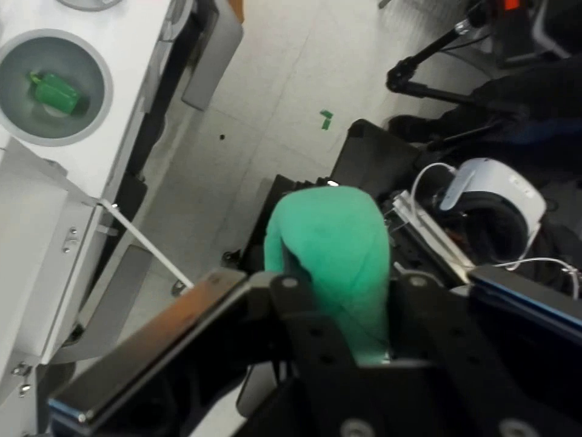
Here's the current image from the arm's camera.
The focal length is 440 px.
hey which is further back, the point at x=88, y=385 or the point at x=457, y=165 the point at x=457, y=165
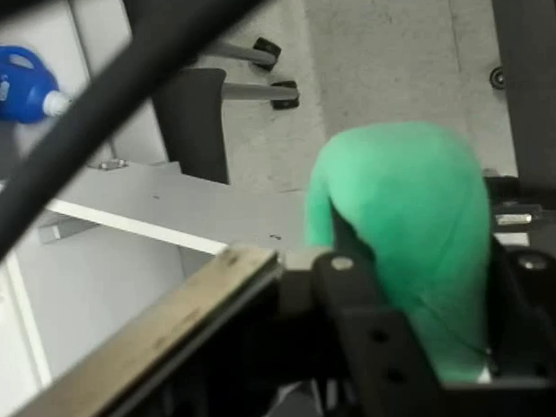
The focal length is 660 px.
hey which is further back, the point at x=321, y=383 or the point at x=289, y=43 the point at x=289, y=43
